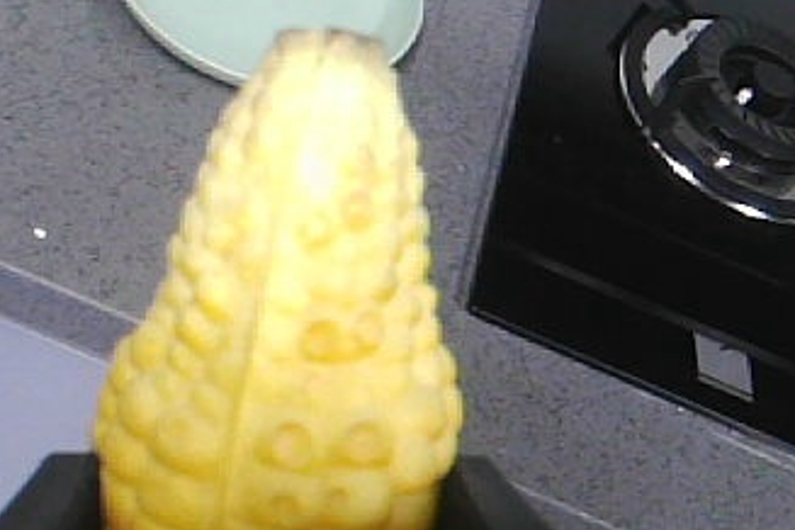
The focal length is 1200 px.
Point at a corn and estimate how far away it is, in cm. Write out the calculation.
Pixel: (280, 404)
Edge pixels: (95, 445), (452, 456)
Span in the image = √((452 - 95)² + (456 - 445)²) = 357 px
Real span ≈ 3.3 cm
Depth = focal length × real span / span in the image = 1200 × 3.3 / 357 = 11.1 cm
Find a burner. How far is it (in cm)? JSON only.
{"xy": [745, 113], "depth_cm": 72.0}
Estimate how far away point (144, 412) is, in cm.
10.5
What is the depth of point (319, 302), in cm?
10.3
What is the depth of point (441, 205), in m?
0.65
